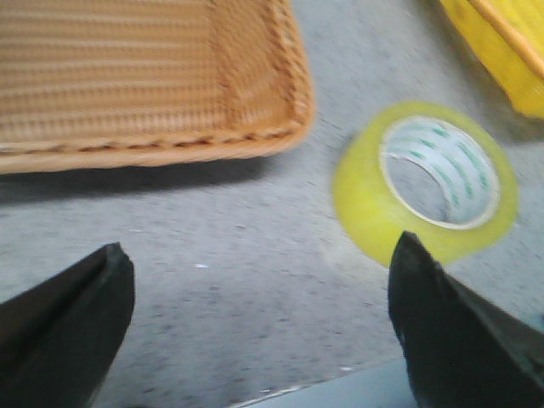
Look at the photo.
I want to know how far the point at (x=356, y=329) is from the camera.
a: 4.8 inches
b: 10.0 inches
b

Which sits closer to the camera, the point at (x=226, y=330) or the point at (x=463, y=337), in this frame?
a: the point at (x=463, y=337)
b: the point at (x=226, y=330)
a

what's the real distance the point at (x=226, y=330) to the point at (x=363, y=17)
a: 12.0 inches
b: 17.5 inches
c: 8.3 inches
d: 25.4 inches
a

